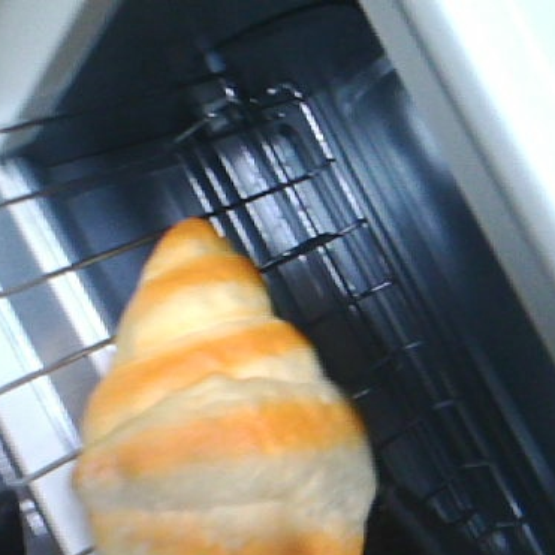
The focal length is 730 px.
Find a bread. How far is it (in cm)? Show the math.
Pixel: (223, 479)
Endpoints: (77, 468), (371, 468)
Span in pixels = 371 - 77 = 294 px
Actual span ≈ 7.1 cm
Depth = focal length × actual span / span in pixels = 730 × 7.1 / 294 = 17.6 cm
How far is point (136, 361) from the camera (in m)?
0.181
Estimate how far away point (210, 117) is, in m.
0.287
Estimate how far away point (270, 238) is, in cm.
30.8
